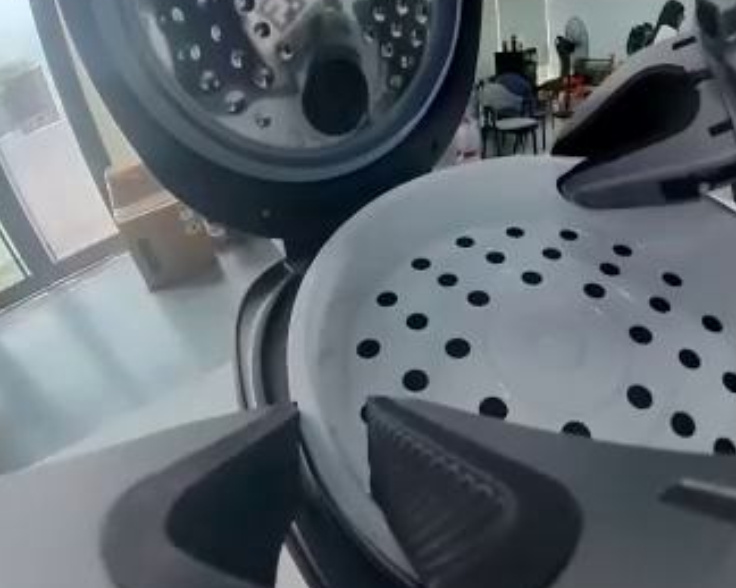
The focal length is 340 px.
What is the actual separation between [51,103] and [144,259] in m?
1.390

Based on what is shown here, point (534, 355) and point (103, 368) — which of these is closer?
point (534, 355)

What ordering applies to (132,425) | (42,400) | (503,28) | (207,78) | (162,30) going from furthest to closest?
(503,28) → (42,400) → (132,425) → (207,78) → (162,30)

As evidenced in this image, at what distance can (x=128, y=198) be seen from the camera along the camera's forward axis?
181.6 cm

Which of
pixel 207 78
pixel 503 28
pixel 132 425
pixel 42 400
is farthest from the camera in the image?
pixel 503 28

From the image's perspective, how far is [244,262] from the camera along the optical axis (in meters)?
2.009

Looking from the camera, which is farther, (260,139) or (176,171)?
(260,139)

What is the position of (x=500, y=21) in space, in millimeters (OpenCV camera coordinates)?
(1900, -3530, 3599)

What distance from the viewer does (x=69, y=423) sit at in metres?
1.260

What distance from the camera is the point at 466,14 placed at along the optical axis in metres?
0.193

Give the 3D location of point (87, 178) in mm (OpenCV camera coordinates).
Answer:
(-2062, -784, 1942)

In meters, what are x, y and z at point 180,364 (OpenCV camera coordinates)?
(-0.862, 0.356, 1.484)

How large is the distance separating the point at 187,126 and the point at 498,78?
421.2 cm

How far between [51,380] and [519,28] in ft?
20.742

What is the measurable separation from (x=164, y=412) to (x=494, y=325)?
37.7cm

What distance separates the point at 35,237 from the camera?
1.844 metres

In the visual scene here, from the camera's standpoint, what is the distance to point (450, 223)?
0.215 meters

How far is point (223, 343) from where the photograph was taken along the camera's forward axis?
1.548 metres

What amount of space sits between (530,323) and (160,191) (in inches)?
90.24

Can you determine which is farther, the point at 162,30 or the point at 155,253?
the point at 155,253

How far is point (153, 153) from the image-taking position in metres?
0.123

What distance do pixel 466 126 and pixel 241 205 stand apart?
291.8 cm

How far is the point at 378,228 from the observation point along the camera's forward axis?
194 mm
